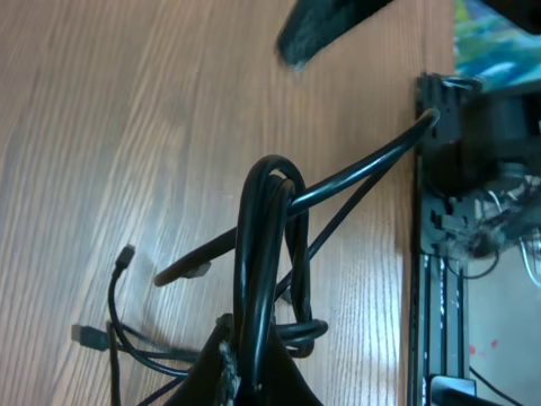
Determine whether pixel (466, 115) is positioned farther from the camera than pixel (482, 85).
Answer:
No
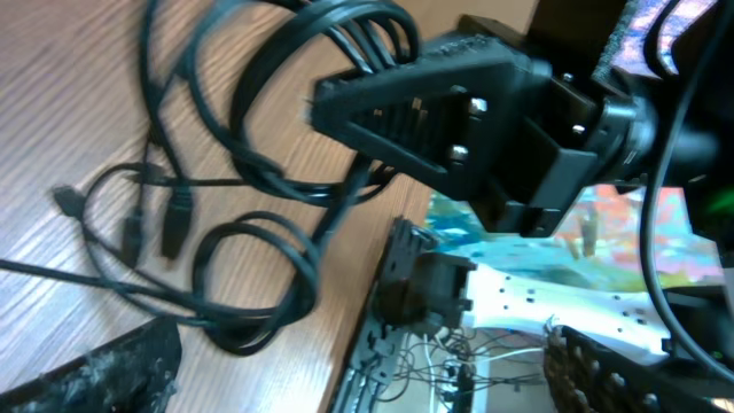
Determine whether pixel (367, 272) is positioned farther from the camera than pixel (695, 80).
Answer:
Yes
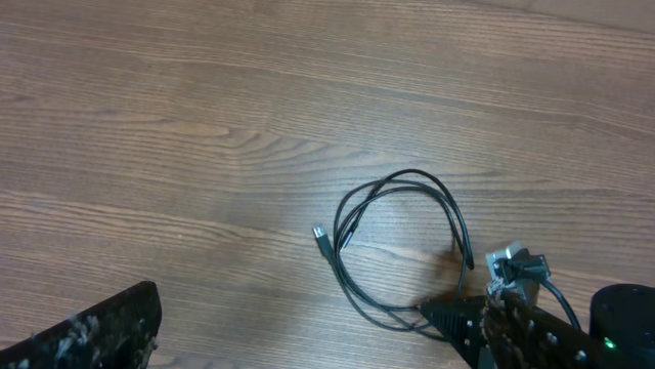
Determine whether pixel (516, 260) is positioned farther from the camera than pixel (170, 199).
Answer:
No
